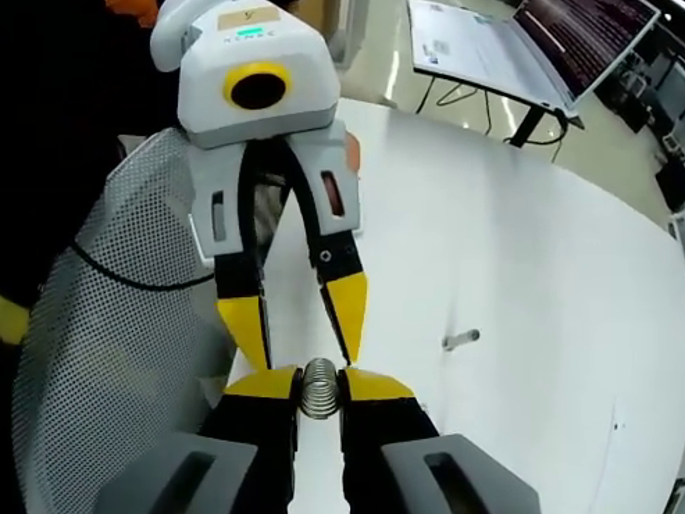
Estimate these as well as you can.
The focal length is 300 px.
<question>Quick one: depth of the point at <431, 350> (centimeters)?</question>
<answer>Approximately 29.6 cm</answer>
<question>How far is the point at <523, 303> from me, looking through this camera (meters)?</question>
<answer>Approximately 0.330 m</answer>
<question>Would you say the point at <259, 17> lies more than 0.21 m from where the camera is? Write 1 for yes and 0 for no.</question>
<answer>0</answer>
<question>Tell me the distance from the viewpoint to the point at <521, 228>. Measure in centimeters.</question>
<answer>Approximately 37.9 cm</answer>
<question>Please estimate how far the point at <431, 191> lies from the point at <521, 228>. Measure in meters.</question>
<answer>Approximately 0.153 m</answer>
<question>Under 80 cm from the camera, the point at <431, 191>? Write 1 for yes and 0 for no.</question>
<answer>1</answer>
